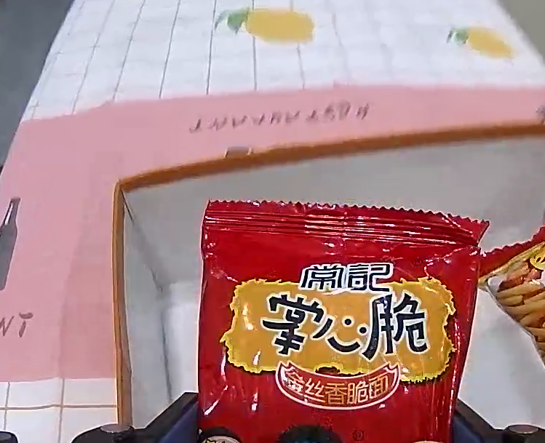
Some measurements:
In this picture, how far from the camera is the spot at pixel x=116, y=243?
I'd say 27.5 centimeters.
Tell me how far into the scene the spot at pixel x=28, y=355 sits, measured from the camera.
It's 35.5 centimeters away.
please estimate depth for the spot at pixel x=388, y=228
Roughly 14.4 centimeters from the viewpoint.
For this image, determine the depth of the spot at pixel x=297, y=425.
Estimated at 12.7 centimeters.
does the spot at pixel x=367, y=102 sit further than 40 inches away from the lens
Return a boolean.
False
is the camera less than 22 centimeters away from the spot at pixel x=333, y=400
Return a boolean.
True
